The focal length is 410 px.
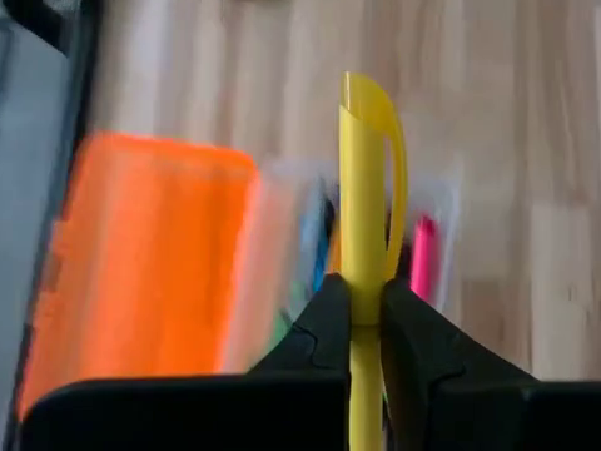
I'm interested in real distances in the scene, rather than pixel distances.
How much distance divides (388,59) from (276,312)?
0.207 metres

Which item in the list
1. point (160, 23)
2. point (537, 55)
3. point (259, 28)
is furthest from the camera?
point (160, 23)

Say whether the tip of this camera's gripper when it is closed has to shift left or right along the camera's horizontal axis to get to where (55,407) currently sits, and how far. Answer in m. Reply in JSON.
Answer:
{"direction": "left", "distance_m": 0.040}

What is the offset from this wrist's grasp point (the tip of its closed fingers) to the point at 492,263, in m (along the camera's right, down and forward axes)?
(0.108, 0.005, 0.150)

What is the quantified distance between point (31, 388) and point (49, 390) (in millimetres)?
11

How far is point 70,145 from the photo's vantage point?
0.361 metres

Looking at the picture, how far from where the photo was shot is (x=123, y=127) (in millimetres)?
370

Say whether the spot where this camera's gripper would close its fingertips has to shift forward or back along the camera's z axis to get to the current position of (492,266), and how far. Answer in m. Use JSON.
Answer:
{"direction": "forward", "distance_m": 0.150}

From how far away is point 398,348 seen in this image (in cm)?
7.8

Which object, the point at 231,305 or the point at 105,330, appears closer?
the point at 231,305

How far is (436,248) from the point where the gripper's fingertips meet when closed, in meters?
0.170

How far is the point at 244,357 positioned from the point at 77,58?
306 mm

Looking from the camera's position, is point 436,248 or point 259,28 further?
point 259,28

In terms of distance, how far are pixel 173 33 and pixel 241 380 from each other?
1.309 ft

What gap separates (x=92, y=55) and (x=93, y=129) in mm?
69

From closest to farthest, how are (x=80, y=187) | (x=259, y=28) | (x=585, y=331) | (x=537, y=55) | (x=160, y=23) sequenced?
1. (x=585, y=331)
2. (x=537, y=55)
3. (x=80, y=187)
4. (x=259, y=28)
5. (x=160, y=23)

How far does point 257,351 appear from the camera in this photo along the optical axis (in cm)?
28.7

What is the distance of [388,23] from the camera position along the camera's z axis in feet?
1.022

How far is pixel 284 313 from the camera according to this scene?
0.916 ft

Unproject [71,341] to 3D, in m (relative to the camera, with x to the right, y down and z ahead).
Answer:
(-0.168, 0.086, 0.313)

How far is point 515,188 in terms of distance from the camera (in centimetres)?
26.2

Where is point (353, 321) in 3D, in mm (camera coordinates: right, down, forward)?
(13, 23, 96)

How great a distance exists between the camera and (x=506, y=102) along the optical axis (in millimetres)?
273

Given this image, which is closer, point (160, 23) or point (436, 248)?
point (436, 248)

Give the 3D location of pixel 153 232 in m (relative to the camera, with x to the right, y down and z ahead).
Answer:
(-0.114, 0.006, 0.328)

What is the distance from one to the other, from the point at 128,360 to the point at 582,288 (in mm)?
322

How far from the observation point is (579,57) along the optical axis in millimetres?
264
